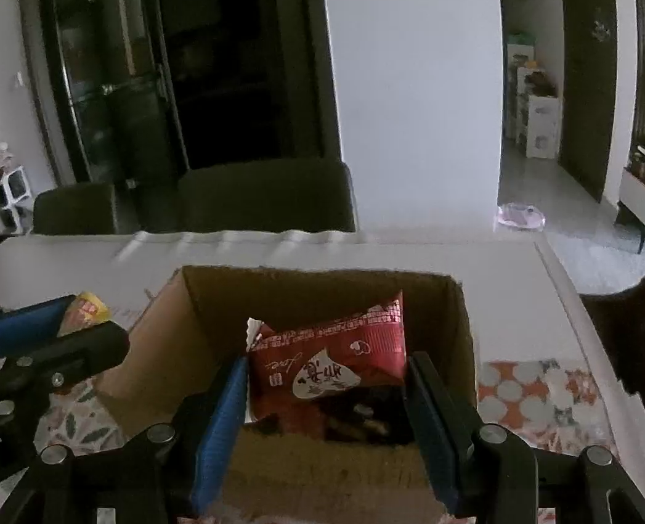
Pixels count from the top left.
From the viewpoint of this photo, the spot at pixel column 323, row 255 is 23.6 in away.
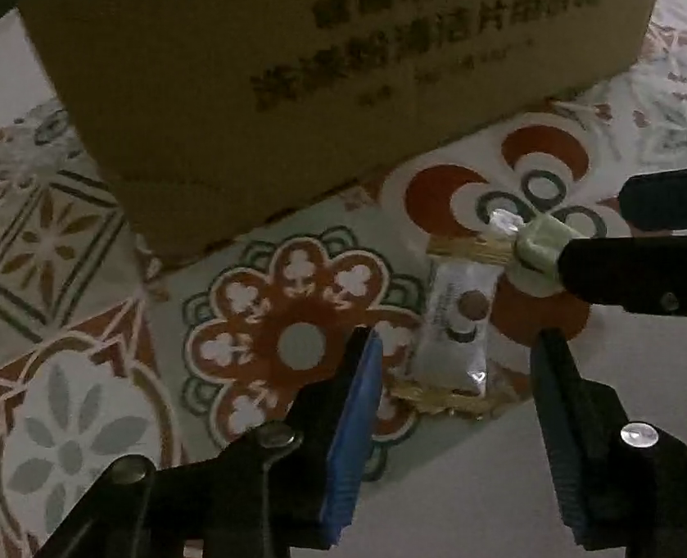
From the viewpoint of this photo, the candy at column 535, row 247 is 5.6 in away.
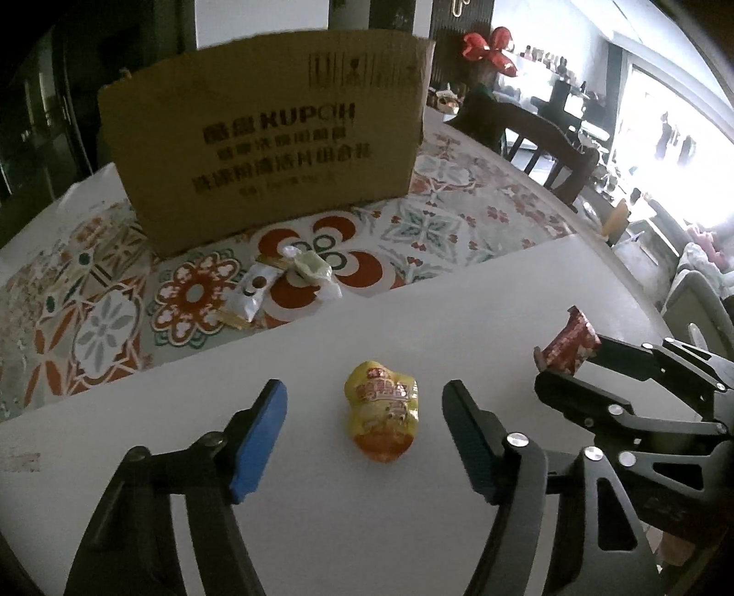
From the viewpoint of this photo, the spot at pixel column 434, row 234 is 8.5 in away.
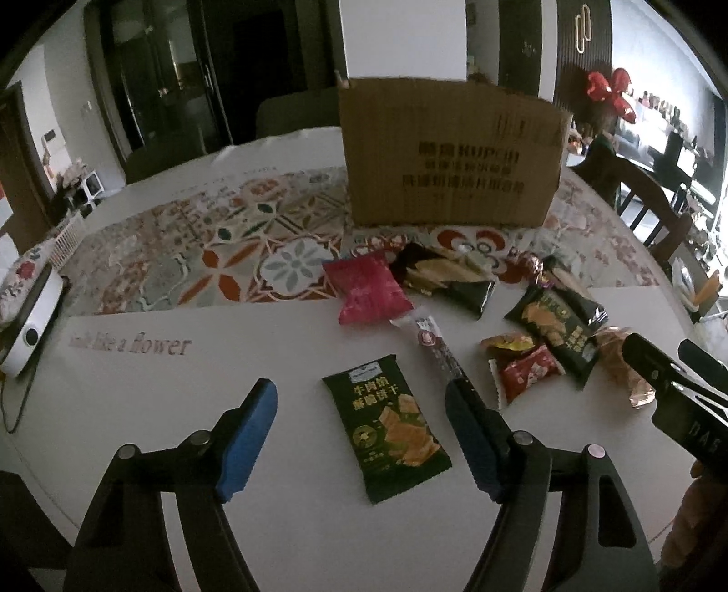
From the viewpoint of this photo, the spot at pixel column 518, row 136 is 7.5 in away.
